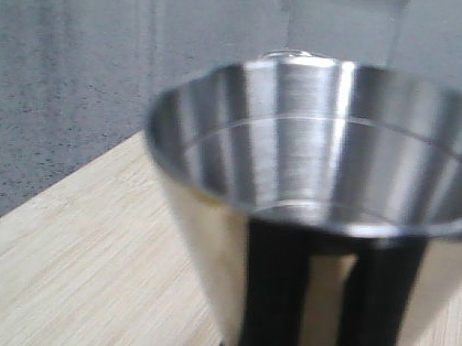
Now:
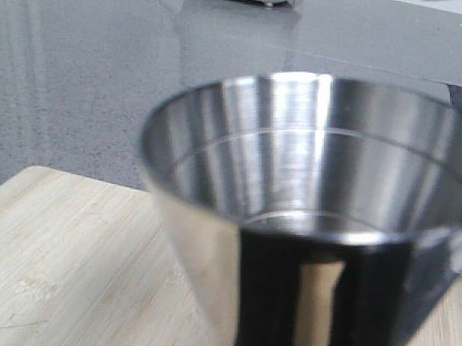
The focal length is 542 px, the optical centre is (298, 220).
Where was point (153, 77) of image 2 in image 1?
[283, 39]
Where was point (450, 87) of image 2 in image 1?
out of view
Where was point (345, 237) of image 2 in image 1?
moved
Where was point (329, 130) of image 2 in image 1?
moved
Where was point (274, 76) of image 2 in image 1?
moved
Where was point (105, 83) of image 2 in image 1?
[240, 41]
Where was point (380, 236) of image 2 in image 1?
moved
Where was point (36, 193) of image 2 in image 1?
hidden
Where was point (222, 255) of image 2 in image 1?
moved
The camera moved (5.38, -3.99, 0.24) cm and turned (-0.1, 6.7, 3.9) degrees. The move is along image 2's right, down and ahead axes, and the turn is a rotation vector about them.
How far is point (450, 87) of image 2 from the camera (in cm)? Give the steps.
In image 1: out of view, so can't triangulate
Depth by eye ≈ 75.8 cm
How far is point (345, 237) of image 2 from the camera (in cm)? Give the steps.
In image 1: it moved, so can't triangulate
Depth by eye ≈ 5.6 cm
